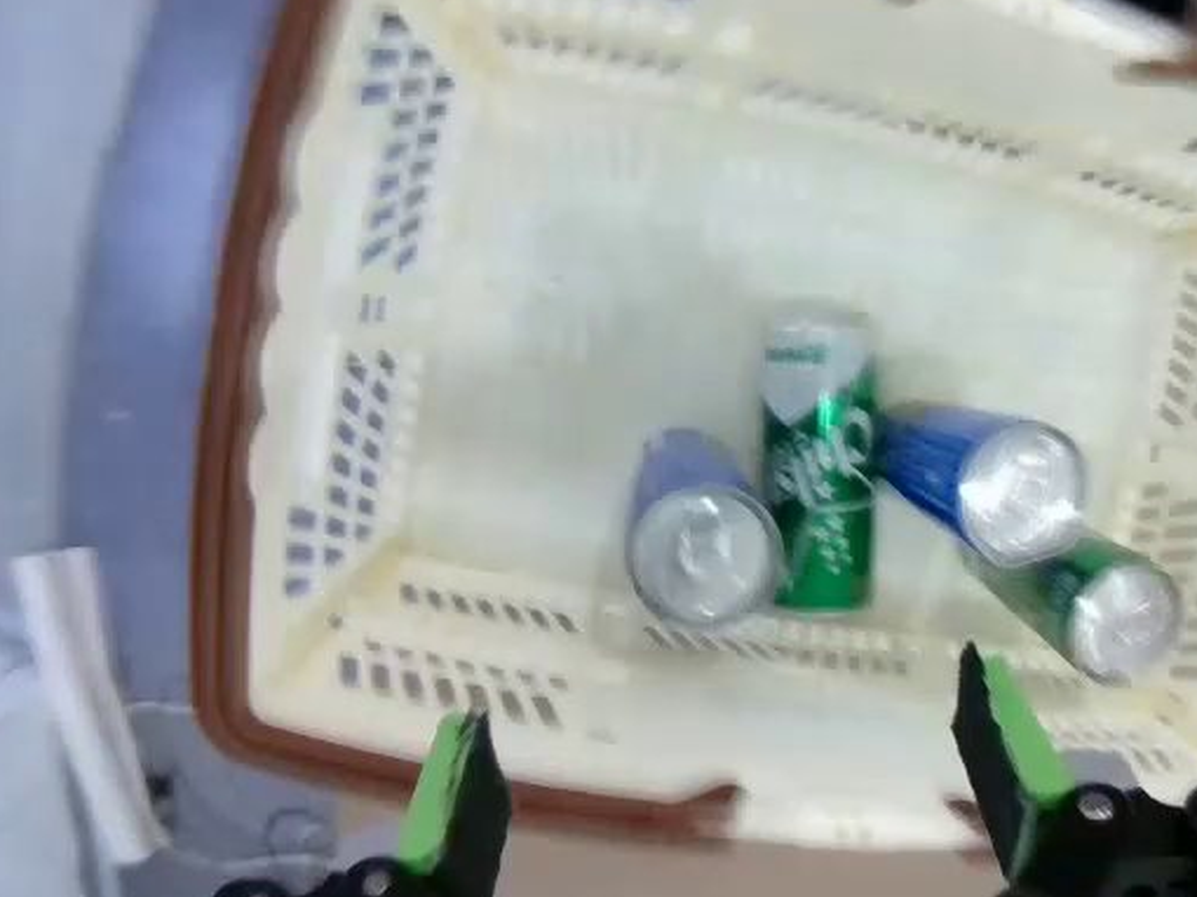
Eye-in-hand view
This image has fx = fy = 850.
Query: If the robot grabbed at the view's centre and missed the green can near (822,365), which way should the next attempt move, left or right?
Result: right
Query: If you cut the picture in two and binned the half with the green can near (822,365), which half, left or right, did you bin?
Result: right
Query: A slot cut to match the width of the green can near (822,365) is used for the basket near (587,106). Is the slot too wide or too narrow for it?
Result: too narrow
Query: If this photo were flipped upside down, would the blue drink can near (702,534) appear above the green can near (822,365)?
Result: yes
